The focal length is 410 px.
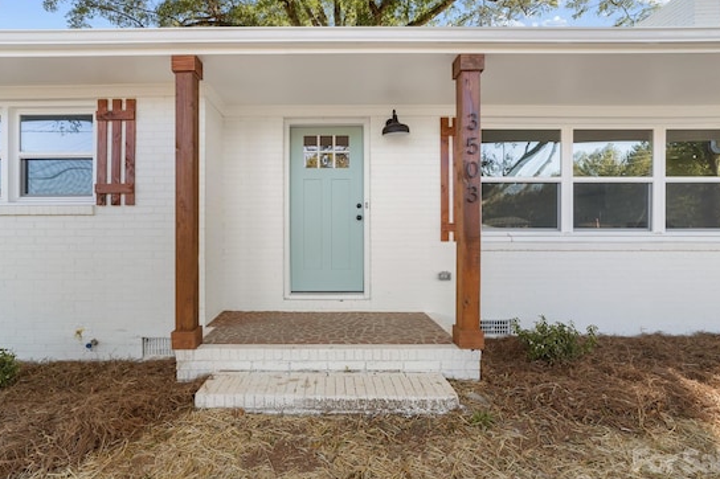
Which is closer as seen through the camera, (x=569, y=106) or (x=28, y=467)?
(x=28, y=467)

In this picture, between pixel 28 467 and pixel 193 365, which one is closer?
pixel 28 467

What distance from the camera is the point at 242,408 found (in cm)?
276

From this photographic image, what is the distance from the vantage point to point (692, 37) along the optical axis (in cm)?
318

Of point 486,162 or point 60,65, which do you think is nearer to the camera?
point 60,65

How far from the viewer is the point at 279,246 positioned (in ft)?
15.1

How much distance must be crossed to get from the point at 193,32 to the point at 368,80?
59.2 inches

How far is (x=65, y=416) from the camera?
2.55 m

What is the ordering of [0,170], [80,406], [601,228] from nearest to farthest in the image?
[80,406]
[0,170]
[601,228]

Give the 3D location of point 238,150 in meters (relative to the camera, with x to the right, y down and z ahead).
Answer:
(-1.36, -1.00, 4.59)

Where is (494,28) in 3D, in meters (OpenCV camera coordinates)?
(1.00, -1.58, 3.14)

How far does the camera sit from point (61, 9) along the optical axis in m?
8.50

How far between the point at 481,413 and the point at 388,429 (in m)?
0.64

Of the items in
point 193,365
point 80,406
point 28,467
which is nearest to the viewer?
point 28,467

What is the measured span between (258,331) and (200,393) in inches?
36.8

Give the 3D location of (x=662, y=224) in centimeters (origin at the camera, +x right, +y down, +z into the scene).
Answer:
(344, -17, 483)

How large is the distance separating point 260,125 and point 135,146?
130 cm

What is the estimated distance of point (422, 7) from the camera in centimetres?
797

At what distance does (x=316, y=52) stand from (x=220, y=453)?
9.28 feet

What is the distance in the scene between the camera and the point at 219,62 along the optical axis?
335 centimetres

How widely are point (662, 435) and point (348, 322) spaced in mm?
2488

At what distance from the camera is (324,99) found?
4353 mm

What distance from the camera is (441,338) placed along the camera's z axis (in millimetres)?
3516
